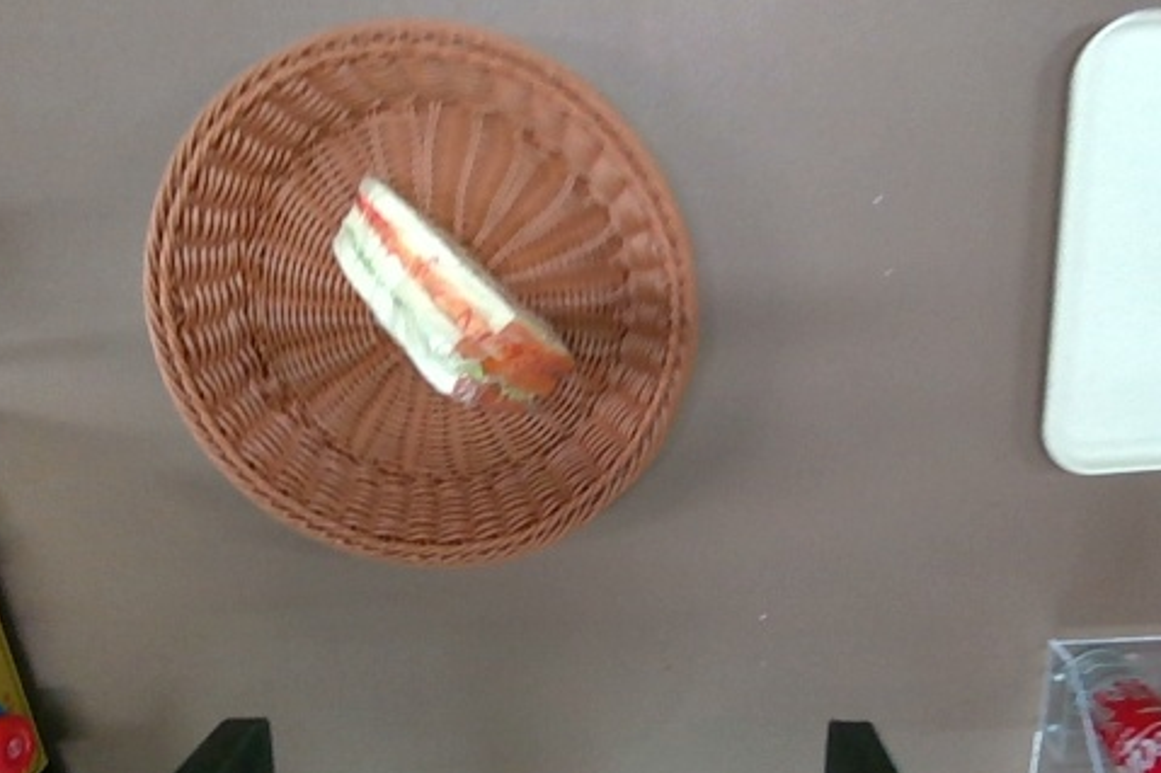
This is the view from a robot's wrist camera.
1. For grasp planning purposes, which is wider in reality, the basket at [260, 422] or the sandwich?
The basket
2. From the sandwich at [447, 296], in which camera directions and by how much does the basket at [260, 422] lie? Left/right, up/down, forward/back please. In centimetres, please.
12.7 centimetres left, 5.8 centimetres down, 9.9 centimetres forward
